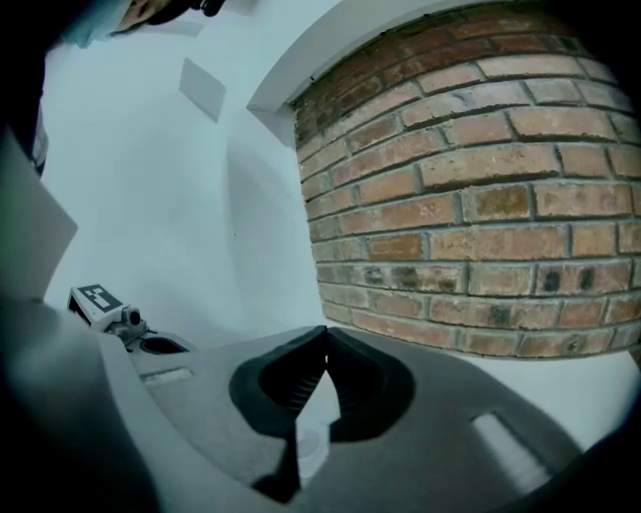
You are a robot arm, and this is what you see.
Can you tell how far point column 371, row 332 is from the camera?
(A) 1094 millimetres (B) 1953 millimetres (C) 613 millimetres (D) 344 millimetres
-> (D)
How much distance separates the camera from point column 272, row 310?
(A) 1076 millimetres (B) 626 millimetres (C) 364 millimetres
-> (C)
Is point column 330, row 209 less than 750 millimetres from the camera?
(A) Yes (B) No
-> (A)
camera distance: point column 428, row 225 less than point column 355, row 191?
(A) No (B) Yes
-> (B)
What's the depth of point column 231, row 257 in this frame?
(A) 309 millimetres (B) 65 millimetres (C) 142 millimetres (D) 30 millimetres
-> (A)
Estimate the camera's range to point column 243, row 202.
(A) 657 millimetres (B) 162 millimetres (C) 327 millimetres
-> (C)
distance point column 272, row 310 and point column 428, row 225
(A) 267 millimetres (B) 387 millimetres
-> (B)
